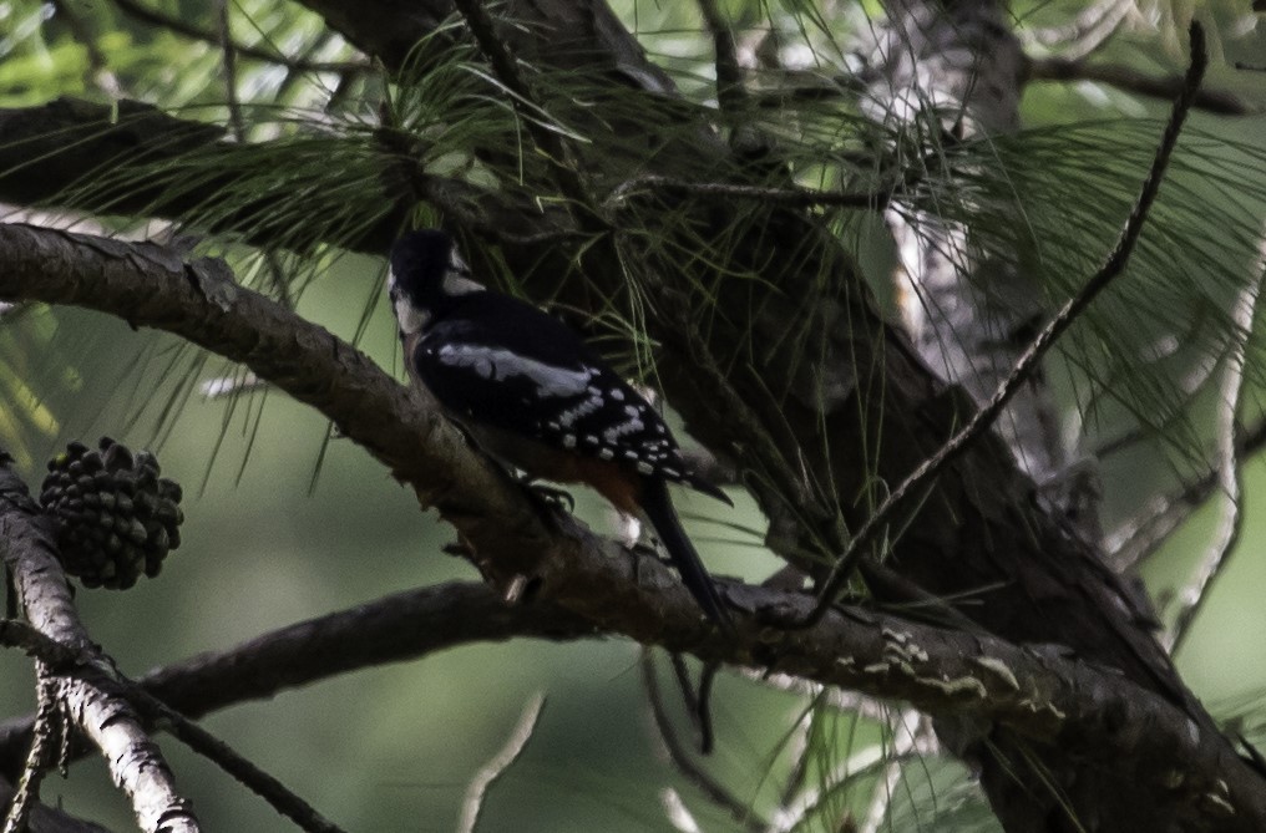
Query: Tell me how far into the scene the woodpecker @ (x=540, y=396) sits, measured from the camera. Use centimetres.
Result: Roughly 110.3 centimetres.
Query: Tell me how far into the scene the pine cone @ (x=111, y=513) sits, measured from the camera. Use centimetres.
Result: Roughly 96.1 centimetres.
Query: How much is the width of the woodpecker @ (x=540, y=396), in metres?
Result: That'd be about 0.067 metres.
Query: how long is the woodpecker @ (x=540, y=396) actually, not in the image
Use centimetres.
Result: Estimated 23.2 centimetres.
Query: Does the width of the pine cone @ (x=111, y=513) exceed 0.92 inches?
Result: yes
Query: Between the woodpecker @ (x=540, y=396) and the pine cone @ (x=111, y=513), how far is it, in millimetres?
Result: About 226 millimetres.
